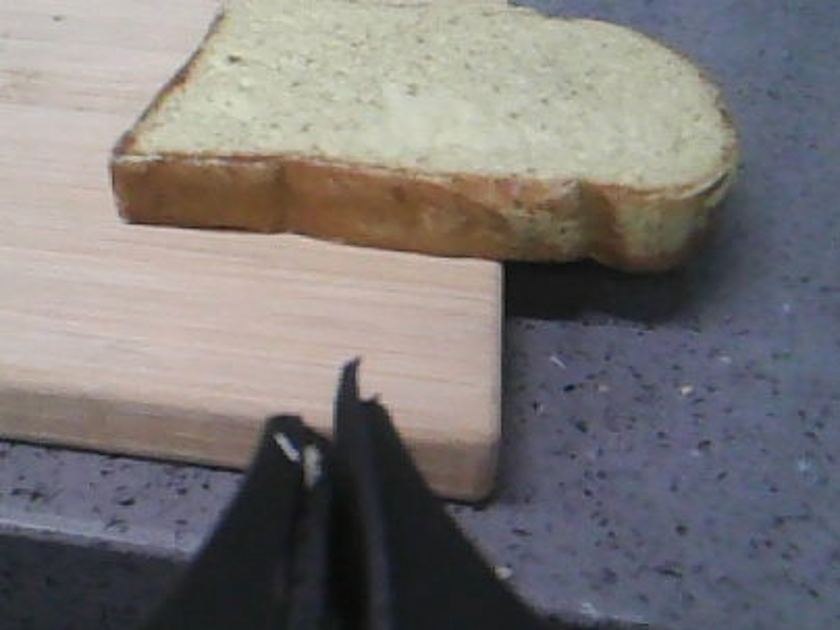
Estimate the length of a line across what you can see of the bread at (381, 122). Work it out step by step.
Real size ≈ 14.1 cm
Edge pixels: (151, 105), (737, 150)
Size in the image = √((737 - 151)² + (150 - 105)²) = 588 px
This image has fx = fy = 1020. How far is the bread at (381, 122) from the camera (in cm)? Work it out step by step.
Distance from the camera = focal length × real size / size in the image = 1020 × 14.1 / 588 = 24.5 cm
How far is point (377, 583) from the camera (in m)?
0.079
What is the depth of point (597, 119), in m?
0.254
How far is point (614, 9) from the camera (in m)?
0.414
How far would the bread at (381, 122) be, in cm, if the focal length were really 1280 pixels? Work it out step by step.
Distance from the camera = focal length × real size / size in the image = 1280 × 14.1 / 588 = 30.7 cm
